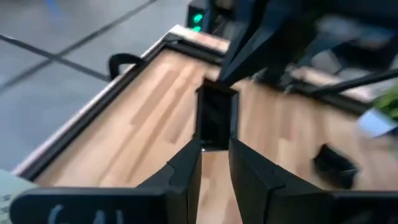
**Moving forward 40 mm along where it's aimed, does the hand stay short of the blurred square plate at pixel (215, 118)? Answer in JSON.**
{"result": true}

